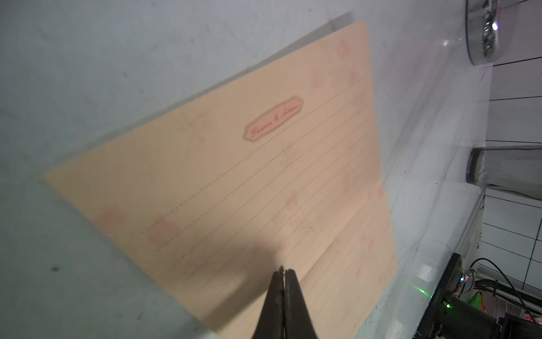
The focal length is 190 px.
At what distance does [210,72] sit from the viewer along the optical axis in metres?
0.07

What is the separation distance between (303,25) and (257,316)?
13.3cm

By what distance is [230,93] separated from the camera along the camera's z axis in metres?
0.07

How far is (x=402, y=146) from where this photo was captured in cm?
16.7

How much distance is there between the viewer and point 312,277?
11.7 cm

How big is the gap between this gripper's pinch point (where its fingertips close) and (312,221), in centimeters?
3.3

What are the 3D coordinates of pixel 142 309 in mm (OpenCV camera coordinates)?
(-47, 46, 67)

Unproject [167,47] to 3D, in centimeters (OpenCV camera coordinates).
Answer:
(-3.3, -3.5, 5.8)

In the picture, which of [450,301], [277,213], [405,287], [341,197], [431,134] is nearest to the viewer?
[277,213]

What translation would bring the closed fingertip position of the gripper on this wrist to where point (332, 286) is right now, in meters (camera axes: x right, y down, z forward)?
(0.039, 0.026, 0.037)

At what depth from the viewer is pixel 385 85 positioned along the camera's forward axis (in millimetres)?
135

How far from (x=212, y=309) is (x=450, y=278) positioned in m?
0.43

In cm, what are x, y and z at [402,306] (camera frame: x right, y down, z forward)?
(15.6, 15.9, 23.3)

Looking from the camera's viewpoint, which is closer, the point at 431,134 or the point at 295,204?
the point at 295,204

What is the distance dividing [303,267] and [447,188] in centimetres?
28.4

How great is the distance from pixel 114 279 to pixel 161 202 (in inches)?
1.03

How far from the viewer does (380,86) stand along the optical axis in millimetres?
131

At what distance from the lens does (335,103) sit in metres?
0.10

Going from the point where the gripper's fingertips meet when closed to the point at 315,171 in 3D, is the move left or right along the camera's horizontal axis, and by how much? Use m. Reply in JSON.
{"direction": "right", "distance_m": 0.021}

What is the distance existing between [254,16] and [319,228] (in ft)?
0.34

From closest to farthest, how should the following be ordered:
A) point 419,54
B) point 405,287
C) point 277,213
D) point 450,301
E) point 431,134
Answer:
point 277,213 → point 419,54 → point 431,134 → point 405,287 → point 450,301

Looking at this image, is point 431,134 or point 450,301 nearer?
point 431,134

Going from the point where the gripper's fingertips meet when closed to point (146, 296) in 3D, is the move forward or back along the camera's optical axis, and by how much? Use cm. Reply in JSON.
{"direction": "back", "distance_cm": 2.9}

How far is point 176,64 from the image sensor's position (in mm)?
60

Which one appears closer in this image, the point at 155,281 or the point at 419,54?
the point at 155,281

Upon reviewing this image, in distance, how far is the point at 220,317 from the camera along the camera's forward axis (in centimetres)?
8.5

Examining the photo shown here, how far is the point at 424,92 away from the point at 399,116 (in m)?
0.05
